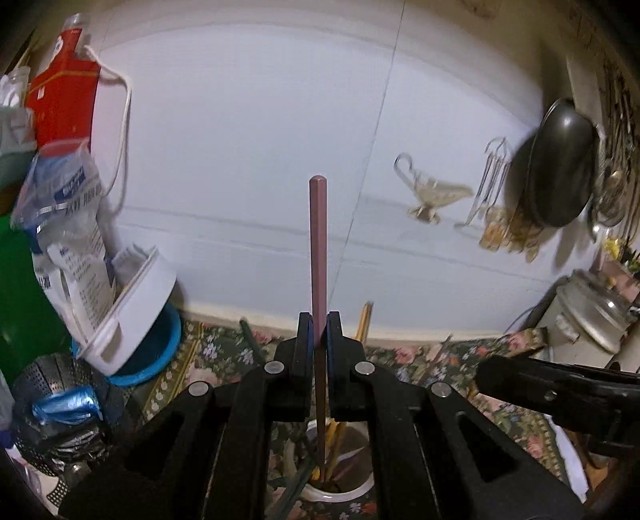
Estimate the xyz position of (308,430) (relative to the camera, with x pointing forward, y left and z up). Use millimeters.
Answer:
(191, 12, -163)

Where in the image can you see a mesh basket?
[35,381]

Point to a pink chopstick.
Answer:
(319, 248)

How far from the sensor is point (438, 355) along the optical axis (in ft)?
1.365

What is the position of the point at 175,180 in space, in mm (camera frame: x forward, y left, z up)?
(273, 193, 103)

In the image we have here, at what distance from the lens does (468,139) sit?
26.1cm

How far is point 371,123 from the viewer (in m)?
0.255

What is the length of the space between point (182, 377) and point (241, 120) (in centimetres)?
35.5

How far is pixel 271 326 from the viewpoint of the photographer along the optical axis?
38.2cm

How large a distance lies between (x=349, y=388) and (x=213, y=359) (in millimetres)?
335

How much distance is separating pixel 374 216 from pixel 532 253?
1.177 feet

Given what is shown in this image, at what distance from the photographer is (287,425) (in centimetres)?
26.9

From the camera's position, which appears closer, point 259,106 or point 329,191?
point 259,106

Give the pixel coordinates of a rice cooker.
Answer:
(591,320)

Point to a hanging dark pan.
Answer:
(556, 159)

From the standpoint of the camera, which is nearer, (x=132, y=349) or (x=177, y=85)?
(x=132, y=349)

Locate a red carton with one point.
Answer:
(60,100)

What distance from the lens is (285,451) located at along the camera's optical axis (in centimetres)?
17.1

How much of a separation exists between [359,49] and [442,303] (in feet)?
1.346

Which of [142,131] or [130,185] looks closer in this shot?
[142,131]

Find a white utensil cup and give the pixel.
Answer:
(343, 494)

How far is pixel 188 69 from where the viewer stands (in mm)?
202

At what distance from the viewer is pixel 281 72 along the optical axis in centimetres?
21.9
